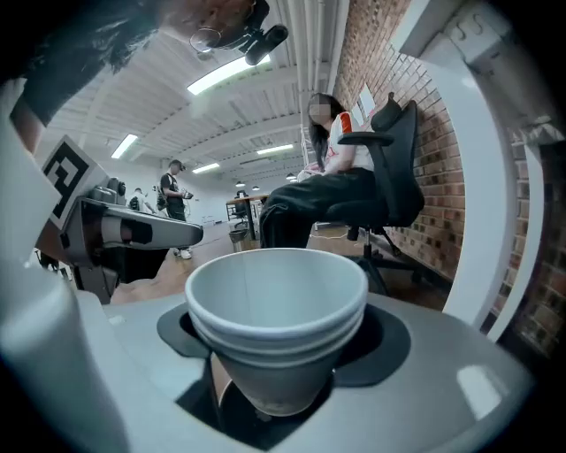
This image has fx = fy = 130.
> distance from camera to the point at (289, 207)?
22.6 inches.
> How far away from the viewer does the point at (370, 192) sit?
18.8 inches.
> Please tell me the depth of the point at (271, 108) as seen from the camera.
101.6 inches.
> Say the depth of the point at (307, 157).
83.5 inches.
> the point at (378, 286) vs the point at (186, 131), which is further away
The point at (186, 131).
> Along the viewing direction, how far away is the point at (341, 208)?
19.3 inches.
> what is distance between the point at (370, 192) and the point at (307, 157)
74.7 inches.
